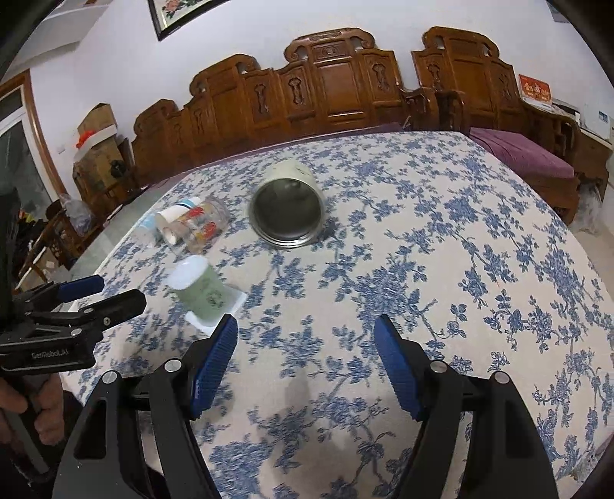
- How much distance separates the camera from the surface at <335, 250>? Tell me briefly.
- 27.3 cm.
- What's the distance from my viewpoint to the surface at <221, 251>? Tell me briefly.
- 33.2 cm from the camera.
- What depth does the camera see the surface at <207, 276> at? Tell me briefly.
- Maybe 20.9 cm.
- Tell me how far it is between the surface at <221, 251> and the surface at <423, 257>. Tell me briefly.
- Roughly 26.9 cm.
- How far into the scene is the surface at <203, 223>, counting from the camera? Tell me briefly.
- Roughly 33.2 cm.
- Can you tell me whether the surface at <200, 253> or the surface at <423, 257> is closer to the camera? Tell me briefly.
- The surface at <423, 257>, it seems.
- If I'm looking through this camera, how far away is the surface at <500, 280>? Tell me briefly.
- Around 17.8 cm.
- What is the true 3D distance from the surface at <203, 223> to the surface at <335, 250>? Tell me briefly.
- 20.3 cm
